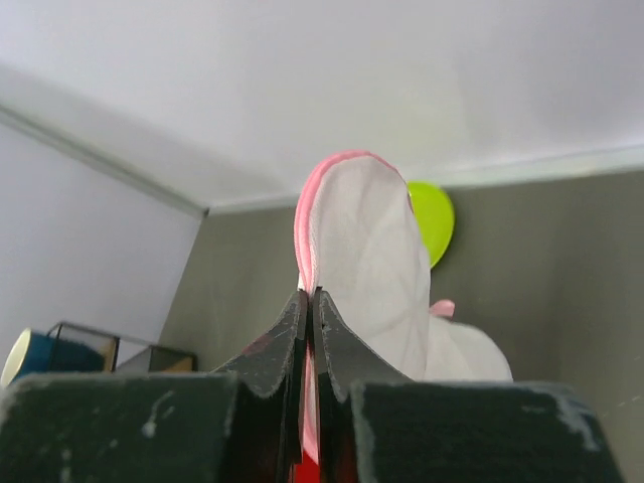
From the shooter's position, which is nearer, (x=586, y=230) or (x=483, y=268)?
(x=586, y=230)

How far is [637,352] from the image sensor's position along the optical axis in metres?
0.330

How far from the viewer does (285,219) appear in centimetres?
73.6

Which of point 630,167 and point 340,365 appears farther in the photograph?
point 630,167

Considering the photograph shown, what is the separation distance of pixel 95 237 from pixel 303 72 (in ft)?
2.097

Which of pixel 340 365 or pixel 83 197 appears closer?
pixel 340 365

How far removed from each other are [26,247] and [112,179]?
0.214 meters

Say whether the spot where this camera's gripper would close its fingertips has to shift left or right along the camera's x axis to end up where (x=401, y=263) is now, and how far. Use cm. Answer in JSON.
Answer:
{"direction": "right", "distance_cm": 3.9}

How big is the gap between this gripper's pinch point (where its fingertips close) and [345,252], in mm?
23

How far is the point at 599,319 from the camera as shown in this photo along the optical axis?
357mm

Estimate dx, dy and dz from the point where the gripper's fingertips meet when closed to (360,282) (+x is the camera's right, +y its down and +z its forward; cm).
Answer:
(2.0, -0.5, 1.3)

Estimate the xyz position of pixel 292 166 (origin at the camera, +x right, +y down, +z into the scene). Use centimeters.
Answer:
(-5.0, -13.2, 66.5)

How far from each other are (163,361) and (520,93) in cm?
70.5

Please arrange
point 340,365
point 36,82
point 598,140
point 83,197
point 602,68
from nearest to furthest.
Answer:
point 340,365
point 602,68
point 598,140
point 36,82
point 83,197

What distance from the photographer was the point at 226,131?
2.024ft

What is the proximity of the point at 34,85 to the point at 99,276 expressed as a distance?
0.389 meters

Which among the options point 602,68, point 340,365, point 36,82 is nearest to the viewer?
point 340,365

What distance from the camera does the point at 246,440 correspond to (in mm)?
35

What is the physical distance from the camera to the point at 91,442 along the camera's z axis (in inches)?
1.18

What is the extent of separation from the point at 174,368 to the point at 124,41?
0.558m

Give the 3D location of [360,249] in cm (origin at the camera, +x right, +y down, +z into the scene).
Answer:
(1.6, 0.2, 16.2)

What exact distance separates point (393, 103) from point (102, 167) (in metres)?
0.681

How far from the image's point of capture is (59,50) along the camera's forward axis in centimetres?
53.5

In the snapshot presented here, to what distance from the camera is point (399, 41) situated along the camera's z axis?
36.6cm

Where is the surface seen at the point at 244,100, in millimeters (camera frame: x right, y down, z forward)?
(-104, -194, 526)

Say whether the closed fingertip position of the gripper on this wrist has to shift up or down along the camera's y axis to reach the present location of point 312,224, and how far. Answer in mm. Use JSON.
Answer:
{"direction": "up", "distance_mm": 28}

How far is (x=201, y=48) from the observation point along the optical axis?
45.1 cm
